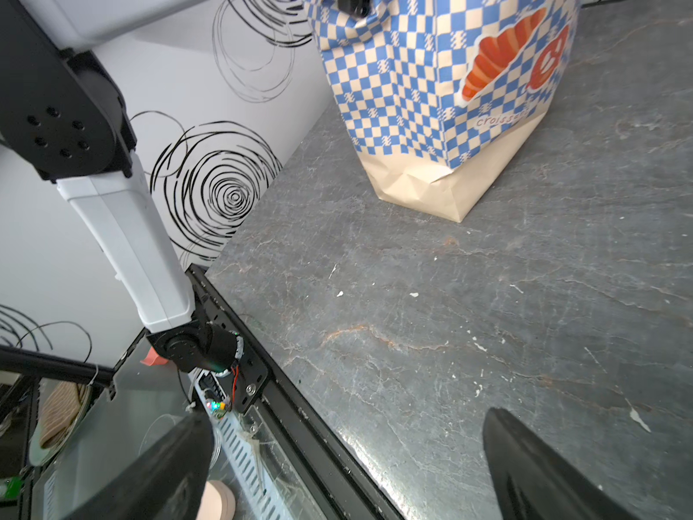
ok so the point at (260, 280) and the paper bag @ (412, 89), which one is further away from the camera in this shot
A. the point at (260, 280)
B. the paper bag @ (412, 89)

A

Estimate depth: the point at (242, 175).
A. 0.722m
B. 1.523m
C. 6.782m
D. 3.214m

A

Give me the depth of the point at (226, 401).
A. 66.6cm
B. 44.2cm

B

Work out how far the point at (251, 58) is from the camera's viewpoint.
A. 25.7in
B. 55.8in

A

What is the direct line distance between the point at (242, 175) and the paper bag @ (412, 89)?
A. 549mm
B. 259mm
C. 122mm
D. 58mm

A

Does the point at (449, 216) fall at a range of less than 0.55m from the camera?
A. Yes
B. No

A

